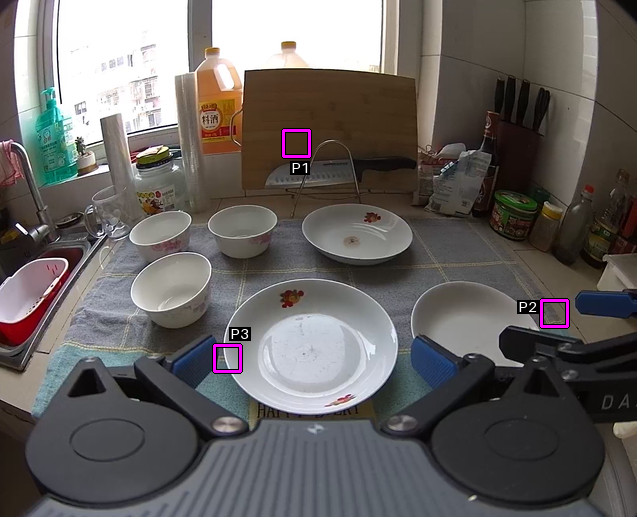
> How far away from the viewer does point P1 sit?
Close to 53.3 cm.
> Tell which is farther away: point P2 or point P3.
My answer is point P2.
